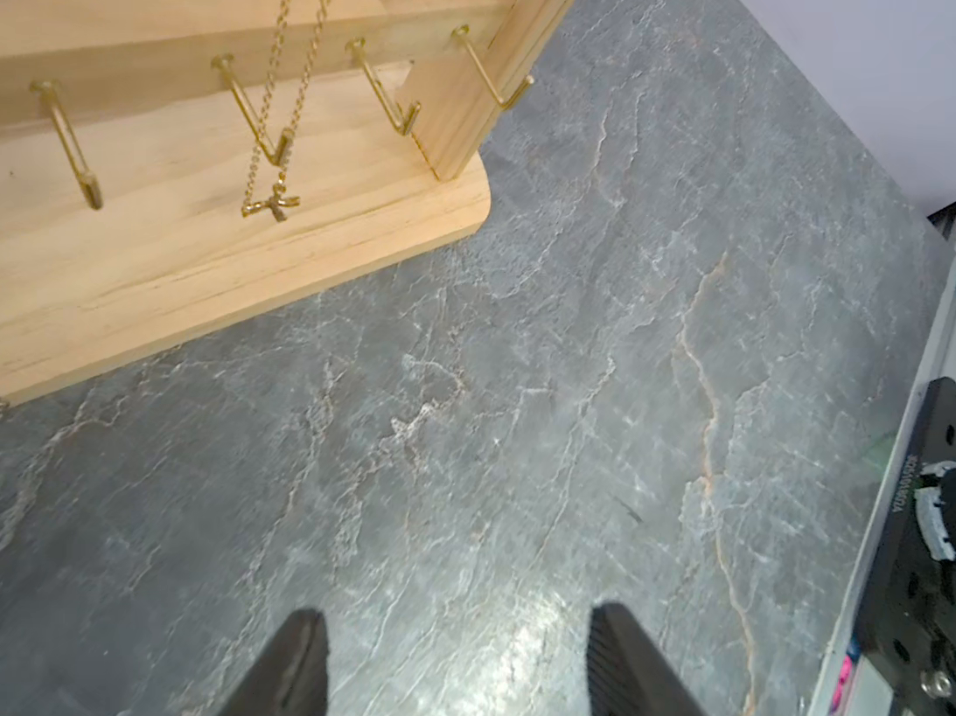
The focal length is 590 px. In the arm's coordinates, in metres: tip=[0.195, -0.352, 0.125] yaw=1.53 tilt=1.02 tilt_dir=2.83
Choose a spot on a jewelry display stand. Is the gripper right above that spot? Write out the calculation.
Jewelry display stand: at (109, 296)
Spot straight below the gripper: (306, 643)
Error right in the image ≈ -0.076 m
Error up in the image ≈ 0.092 m
Image right, in the arm's axes = (cos(yaw), sin(yaw)) = (cos(1.53), sin(1.53)) = (0.041, 0.999)
Image up, in the arm's axes = (-sin(yaw), cos(yaw)) = (-0.999, 0.041)
Move = error right × image right + error up × image up = -0.076 × (0.041, 0.999) + 0.092 × (-0.999, 0.041) = (-0.095, -0.072) m
Goal = tip + move = (0.195, -0.352) + (-0.095, -0.072) = (0.100, -0.424) m
Distance to move = √((-0.095)² + (-0.072)²) = 0.119 m
Lined up (within 0.02 m)? 0.119 ≥ 0.02, so no
